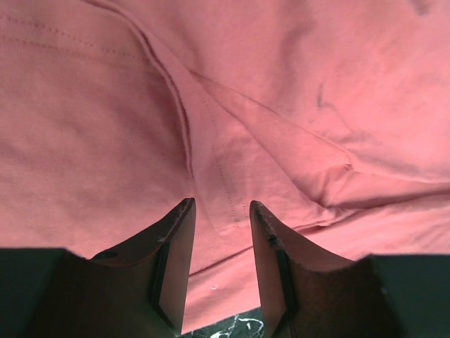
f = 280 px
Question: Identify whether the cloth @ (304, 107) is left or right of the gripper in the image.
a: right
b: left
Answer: a

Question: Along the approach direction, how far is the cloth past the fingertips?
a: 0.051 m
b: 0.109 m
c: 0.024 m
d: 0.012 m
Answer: a

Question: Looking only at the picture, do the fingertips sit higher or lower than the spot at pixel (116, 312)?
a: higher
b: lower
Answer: a

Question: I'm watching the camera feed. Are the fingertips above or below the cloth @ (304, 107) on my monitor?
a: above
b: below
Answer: b

